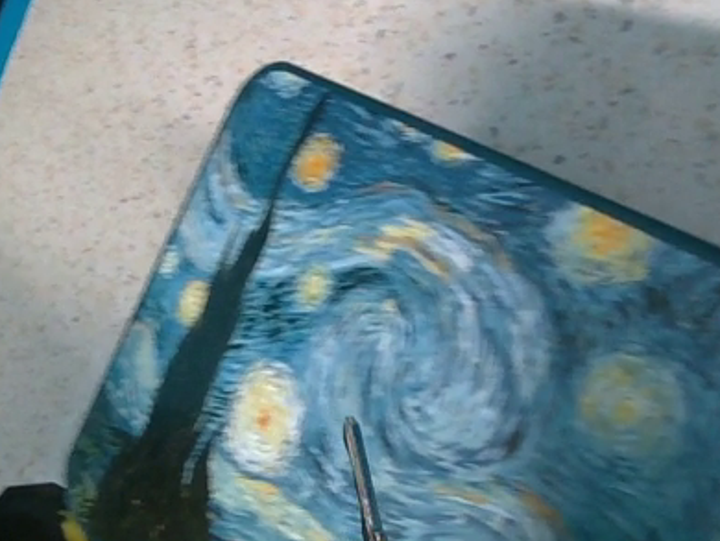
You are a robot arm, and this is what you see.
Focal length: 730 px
is the spot at pixel (12,89) behind the spot at pixel (641,261) depth-wise
Format: JSON -> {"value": true}
Give me the depth of the spot at pixel (447,72). Measure in mm. Format: JSON -> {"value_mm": 241}
Of the spot at pixel (392,167) and the spot at pixel (508,89), which lies nearer to the camera? Format: JSON -> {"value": "spot at pixel (392,167)"}
What's the range from the camera to the spot at pixel (176,78), in mm? Format: JSON -> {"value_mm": 354}
How far from the camera would you say the spot at pixel (373,222) is, in mm? Format: JSON -> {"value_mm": 141}
How far apart are the spot at pixel (392,167) and the spot at pixel (373,222) in real space, point to point, in mm? Format: JSON -> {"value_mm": 11}
